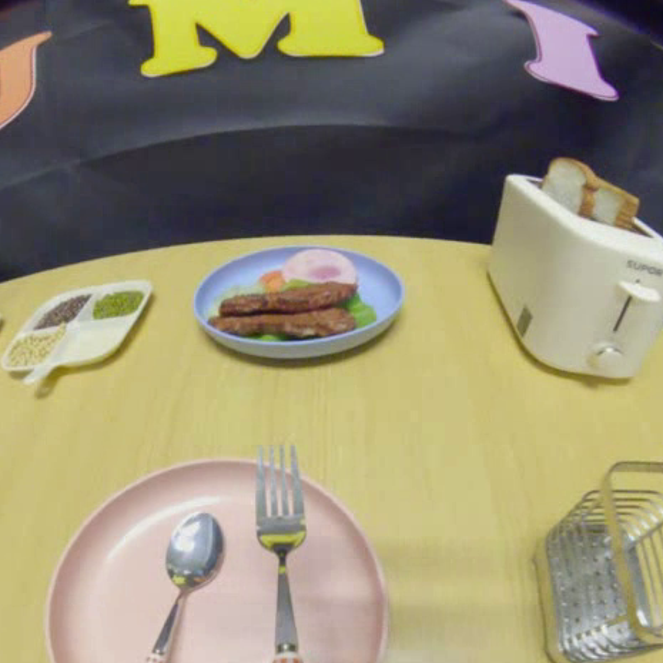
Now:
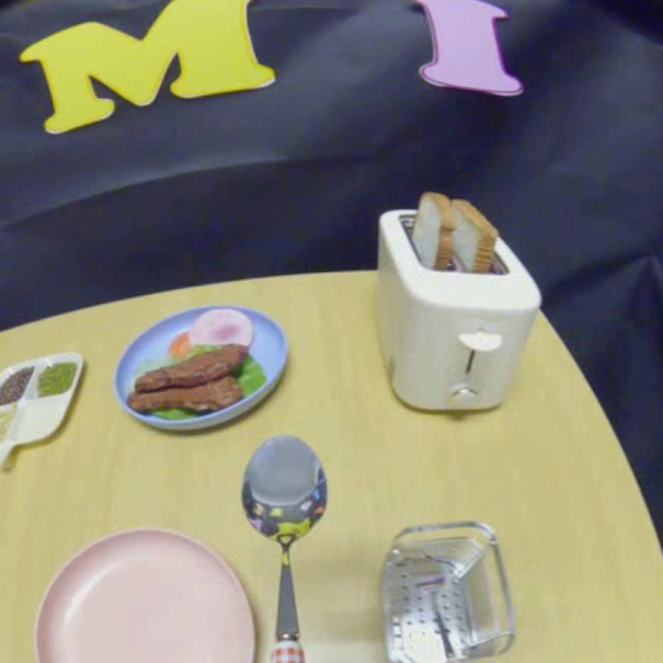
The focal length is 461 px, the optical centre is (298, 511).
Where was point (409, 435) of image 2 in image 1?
[542, 396]
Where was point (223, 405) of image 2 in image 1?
[332, 332]
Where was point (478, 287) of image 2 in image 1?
[630, 240]
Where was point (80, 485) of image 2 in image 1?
[136, 413]
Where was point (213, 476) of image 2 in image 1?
[312, 411]
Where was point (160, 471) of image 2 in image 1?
[245, 402]
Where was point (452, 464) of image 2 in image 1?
[590, 428]
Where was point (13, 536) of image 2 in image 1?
[36, 469]
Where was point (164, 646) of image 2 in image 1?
[238, 623]
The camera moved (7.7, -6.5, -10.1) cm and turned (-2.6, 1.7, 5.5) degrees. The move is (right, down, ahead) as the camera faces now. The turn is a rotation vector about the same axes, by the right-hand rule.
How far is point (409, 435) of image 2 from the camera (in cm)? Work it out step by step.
Same point in image 1: (542, 396)
Lens distortion: too large to triangulate
Depth ≈ 44.8 cm
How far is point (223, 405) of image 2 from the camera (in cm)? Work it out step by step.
Same point in image 1: (332, 332)
Lens distortion: too large to triangulate
Depth ≈ 43.8 cm
